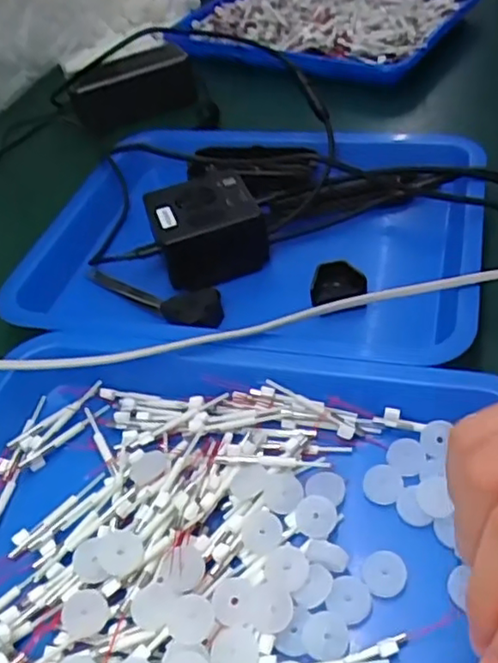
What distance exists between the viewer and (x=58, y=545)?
0.34 meters

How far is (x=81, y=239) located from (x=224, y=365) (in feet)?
0.73

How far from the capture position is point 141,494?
0.34 meters

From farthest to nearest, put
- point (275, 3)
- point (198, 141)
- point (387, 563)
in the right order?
point (275, 3) > point (198, 141) > point (387, 563)

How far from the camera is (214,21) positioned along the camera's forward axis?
30.36 inches

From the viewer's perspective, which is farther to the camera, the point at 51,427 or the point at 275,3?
the point at 275,3

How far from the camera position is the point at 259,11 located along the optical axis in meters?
0.73

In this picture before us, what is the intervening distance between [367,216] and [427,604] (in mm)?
318

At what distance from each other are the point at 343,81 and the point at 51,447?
495 millimetres

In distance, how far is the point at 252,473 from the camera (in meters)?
0.34

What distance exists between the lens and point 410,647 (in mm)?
278

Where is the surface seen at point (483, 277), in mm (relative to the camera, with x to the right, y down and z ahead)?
(150, -34, 396)

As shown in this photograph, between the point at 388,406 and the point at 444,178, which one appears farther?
the point at 444,178

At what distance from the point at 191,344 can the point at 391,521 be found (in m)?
0.15

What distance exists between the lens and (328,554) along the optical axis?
300mm

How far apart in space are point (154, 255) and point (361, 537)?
0.846ft

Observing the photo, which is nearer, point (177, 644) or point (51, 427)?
point (177, 644)

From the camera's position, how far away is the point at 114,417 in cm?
38.6

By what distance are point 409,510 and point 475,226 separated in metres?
0.23

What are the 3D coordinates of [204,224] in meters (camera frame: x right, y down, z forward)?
(-0.031, -0.075, 0.449)

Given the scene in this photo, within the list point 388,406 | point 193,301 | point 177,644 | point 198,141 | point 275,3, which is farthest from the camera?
point 275,3

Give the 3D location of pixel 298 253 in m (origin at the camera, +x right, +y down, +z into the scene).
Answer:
(0.039, -0.061, 0.497)

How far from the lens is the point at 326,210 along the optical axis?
51.7 cm
